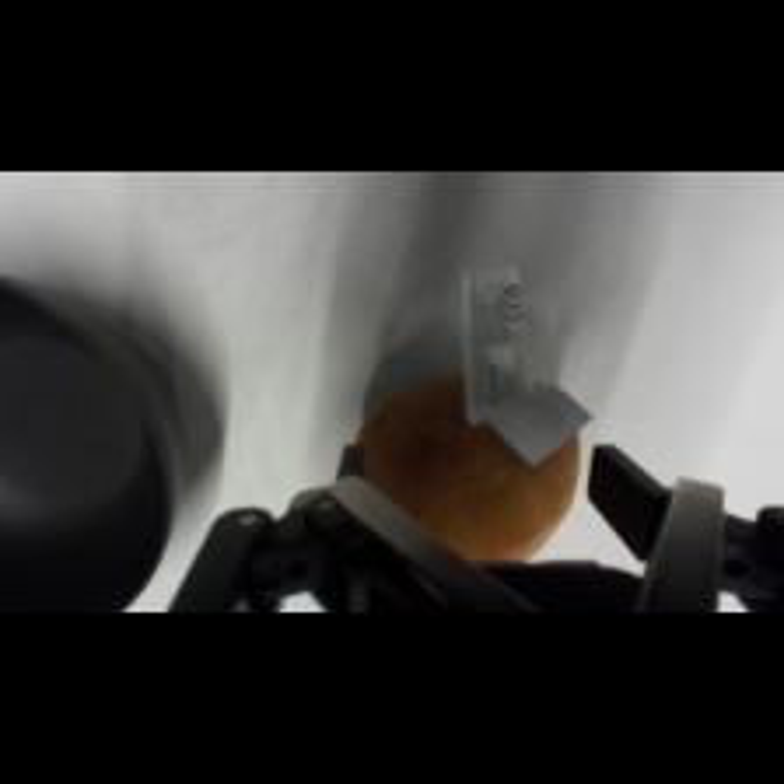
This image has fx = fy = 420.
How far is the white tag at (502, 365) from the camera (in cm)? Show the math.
Physical size ≈ 6.7 cm
Edges: (462, 284), (548, 457)
Apparent size = √((548 − 462)² + (457 − 284)²) = 193 px
Distance from the camera = focal length × physical size / apparent size = 420 × 6.7 / 193 = 14.6 cm
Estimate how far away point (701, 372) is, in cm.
22.4
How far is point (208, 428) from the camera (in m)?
0.224
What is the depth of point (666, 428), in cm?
23.2
